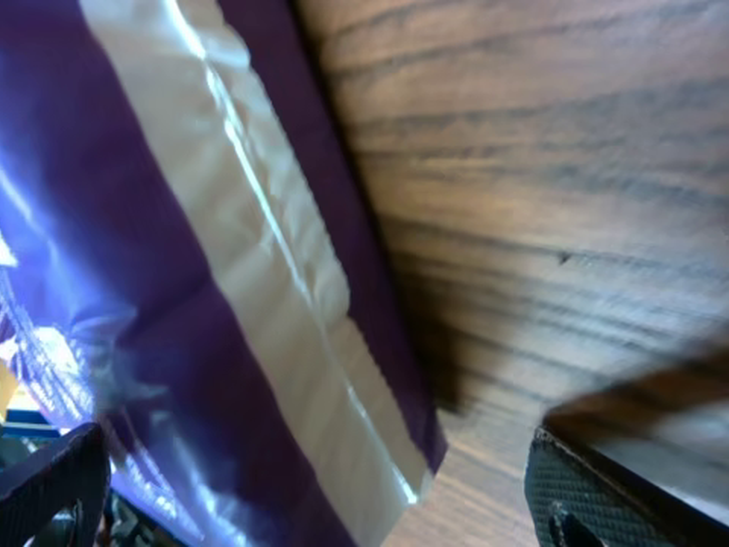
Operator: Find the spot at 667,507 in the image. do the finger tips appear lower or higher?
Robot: higher
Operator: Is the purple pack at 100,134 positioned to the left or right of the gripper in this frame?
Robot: left
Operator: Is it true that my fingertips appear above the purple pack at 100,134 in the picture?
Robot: no
